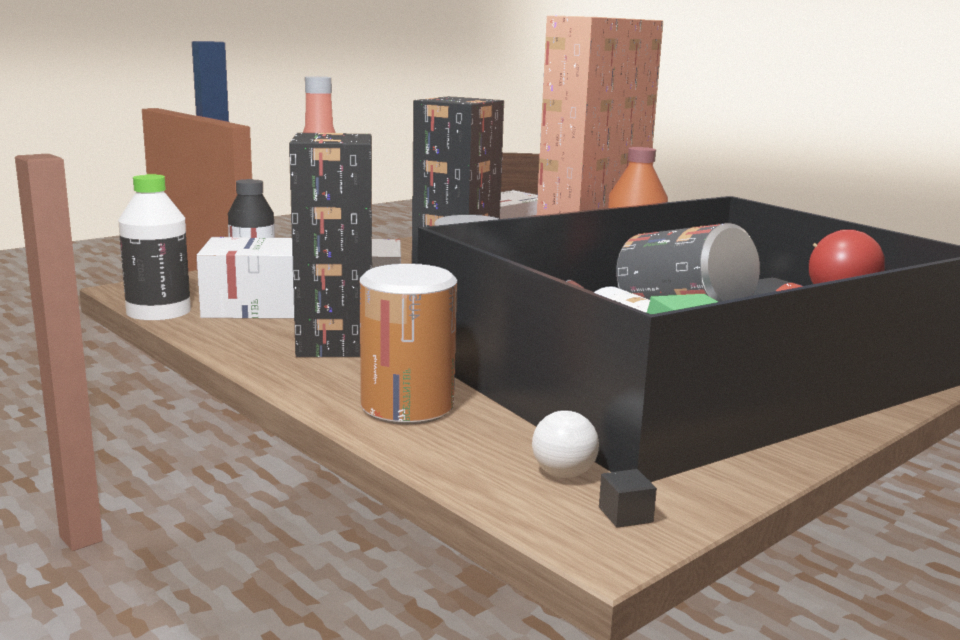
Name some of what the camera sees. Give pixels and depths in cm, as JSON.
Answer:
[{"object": "box", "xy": [329, 239], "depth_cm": 82.0}]

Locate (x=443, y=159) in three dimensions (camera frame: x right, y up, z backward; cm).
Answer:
(-3.8, 16.7, -97.6)

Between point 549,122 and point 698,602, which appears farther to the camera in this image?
point 698,602

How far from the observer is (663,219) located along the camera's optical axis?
38.99 inches

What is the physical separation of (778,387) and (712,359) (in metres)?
0.08

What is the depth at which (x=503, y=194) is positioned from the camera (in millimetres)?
1239

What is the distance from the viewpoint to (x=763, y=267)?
101.4 centimetres

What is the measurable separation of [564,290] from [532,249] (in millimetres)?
242

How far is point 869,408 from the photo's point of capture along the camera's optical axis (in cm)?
76.4

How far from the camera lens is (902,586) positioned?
210.5cm

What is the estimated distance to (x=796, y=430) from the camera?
2.349ft

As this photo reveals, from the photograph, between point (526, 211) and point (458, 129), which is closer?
point (458, 129)

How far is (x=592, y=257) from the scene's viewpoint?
0.95 meters

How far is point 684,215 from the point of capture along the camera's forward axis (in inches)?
39.60

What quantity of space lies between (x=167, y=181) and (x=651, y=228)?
3294mm

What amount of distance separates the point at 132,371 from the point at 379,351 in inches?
108.57

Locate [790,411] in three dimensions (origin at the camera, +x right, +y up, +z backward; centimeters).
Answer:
(23.4, -6.9, -70.5)

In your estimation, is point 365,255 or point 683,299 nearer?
point 683,299
